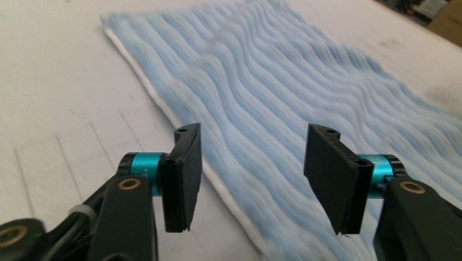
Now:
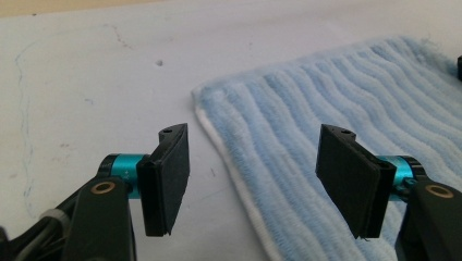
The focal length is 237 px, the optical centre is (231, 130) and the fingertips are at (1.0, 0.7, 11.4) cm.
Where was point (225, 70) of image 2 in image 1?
[127, 7]
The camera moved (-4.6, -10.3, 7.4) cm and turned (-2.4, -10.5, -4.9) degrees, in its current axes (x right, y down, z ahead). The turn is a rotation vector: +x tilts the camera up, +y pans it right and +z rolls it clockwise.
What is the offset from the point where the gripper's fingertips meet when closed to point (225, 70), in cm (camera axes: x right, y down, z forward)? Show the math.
Same point in image 1: (127, 7)
Lens distortion: small
Without the rotation = (127, 7) rotated by (2.4, 10.5, 4.9) degrees = (184, -5)
Disparity in y = -5 - 70 = -75 px
Pixels from centre = -5 - 130 = -135 px
Depth = (focal length * move down - pixels from centre * move ahead) / disparity = (237 * (-10.3) - (-135) * 7.4) / (-75) = (-2441.1 - (-999)) / (-75) = -1442.1 / (-75) = 19.2 cm
Right of the camera = (x - centre x) * depth / focal length = (225 - 231) * 19.2 / 237 = -0.5 cm
Down from the camera = (y - centre y) * depth / focal length = (70 - 130) * 19.2 / 237 = -4.9 cm
Offset = (right, down, depth) - fingertips = (-0.5, -4.9, 19.2) - (1.0, 0.7, 11.4) = (-1.5, -5.6, 7.8) cm
Between the fingers? no
